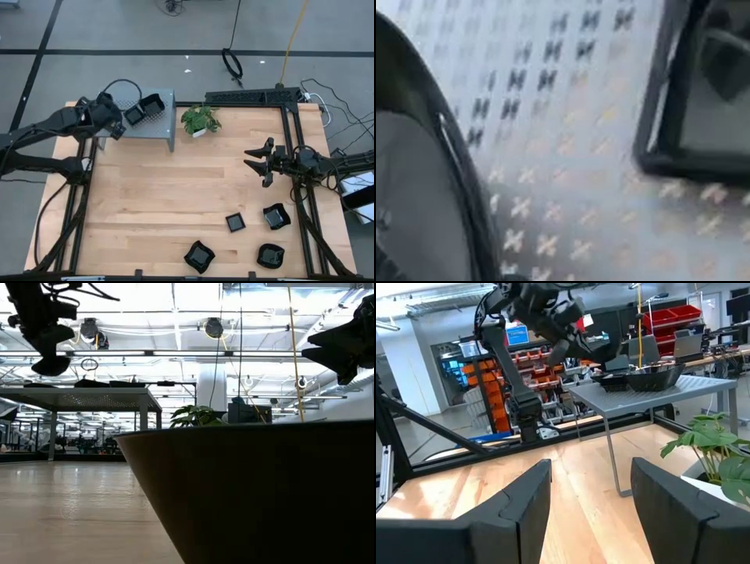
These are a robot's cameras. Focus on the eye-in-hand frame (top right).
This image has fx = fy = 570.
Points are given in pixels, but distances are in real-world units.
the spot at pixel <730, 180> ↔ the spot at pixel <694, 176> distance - 0.9 cm
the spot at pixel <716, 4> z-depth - 17.6 cm
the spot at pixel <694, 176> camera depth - 16.4 cm
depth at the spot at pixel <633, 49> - 19.9 cm
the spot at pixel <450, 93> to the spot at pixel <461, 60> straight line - 1.4 cm
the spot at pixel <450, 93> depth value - 21.3 cm
